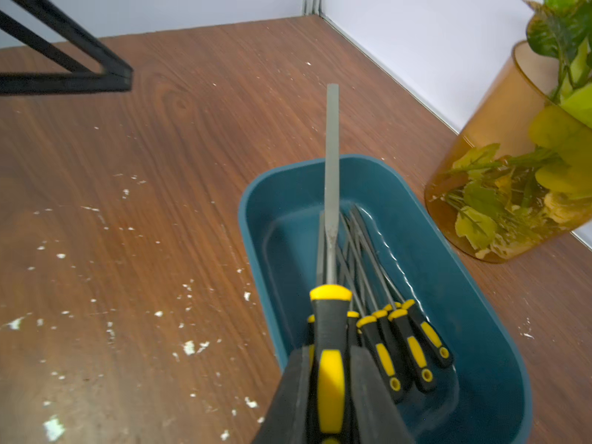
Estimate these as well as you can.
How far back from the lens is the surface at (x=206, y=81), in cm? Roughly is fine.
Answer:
About 43 cm.
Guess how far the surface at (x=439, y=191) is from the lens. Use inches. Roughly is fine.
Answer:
12 in from the camera.
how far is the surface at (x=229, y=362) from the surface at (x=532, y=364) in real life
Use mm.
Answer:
That's roughly 297 mm.
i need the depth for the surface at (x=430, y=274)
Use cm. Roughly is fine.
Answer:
It's about 23 cm away.
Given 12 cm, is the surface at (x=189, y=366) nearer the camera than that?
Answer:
No
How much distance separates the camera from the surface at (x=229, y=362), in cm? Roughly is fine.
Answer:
The camera is 21 cm from the surface at (x=229, y=362).
